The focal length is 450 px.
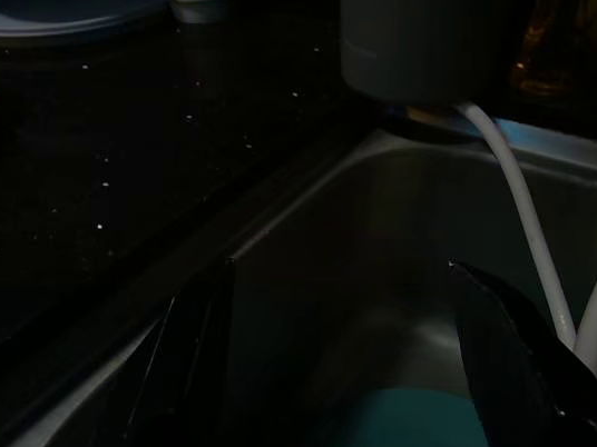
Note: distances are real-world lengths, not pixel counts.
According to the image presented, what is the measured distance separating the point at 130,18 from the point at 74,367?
397 millimetres

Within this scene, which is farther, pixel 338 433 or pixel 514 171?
pixel 338 433

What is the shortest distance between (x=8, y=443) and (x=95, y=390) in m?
0.032

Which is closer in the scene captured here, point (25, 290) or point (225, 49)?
point (25, 290)

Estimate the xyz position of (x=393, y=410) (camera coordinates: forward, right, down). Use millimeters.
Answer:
(357, 74, 147)

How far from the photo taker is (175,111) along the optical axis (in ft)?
1.019

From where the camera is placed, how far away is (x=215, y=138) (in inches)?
11.08

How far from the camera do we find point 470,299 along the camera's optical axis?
98 mm

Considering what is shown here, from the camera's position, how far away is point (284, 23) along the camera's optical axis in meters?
0.467

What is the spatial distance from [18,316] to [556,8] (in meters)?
0.337

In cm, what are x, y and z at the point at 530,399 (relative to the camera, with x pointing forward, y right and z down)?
(7.3, 3.8, 2.9)

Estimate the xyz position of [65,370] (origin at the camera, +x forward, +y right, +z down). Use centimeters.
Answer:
(18.7, -9.6, 6.0)

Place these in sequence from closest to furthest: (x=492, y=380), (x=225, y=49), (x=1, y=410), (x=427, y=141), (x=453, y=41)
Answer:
(x=492, y=380)
(x=1, y=410)
(x=453, y=41)
(x=427, y=141)
(x=225, y=49)

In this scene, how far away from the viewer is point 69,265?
19.7cm

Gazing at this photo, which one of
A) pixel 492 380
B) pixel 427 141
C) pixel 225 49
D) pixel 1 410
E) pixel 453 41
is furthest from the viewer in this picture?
pixel 225 49

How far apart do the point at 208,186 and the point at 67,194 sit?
74mm

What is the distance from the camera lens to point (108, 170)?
254 mm

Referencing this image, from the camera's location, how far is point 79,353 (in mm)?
190

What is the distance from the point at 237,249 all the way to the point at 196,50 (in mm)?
246

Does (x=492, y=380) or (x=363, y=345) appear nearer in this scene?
(x=492, y=380)

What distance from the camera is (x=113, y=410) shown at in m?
0.069

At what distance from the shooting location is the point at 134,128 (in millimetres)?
292

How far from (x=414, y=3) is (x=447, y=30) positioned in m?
0.027
